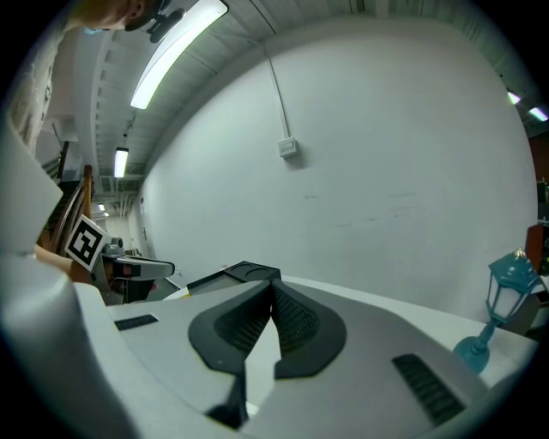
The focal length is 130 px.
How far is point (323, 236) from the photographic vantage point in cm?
60.5

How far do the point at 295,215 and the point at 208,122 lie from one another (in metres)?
1.171

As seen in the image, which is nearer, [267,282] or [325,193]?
[267,282]

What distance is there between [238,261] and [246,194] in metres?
0.488

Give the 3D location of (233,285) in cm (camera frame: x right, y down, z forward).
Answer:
(-13.9, 21.8, 38.5)

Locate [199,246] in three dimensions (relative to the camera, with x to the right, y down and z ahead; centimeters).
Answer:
(-75.0, 27.4, 114.5)

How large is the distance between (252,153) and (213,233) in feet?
2.288

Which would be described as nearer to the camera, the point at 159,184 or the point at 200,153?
the point at 200,153

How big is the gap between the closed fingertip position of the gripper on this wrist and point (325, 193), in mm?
559

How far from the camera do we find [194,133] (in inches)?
41.93

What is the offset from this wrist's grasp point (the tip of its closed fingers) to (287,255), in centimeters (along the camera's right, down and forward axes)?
(7.1, 15.6, 59.8)

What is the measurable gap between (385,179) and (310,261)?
526 millimetres

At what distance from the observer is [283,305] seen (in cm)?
8.3

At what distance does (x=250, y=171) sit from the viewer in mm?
769

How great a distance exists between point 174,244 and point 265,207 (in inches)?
62.35

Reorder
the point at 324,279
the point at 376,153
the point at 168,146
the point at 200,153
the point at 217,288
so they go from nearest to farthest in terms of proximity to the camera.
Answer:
the point at 217,288, the point at 376,153, the point at 324,279, the point at 200,153, the point at 168,146

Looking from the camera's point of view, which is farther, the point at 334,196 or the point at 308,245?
the point at 308,245

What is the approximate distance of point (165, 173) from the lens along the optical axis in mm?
1471

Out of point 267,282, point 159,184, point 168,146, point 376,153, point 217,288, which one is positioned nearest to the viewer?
point 267,282

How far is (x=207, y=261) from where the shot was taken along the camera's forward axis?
3.641 feet

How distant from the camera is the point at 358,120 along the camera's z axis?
463mm

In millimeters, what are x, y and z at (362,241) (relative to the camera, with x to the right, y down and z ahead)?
(392, 104, 523)

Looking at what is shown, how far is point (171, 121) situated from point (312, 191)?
239.3 centimetres

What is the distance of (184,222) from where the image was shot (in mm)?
1254

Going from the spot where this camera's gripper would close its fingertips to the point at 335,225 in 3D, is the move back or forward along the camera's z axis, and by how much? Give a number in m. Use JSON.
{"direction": "forward", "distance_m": 0.469}

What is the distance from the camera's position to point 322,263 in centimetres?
61.7

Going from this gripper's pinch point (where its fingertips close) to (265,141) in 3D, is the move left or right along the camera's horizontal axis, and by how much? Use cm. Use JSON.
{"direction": "left", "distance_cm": 5.7}
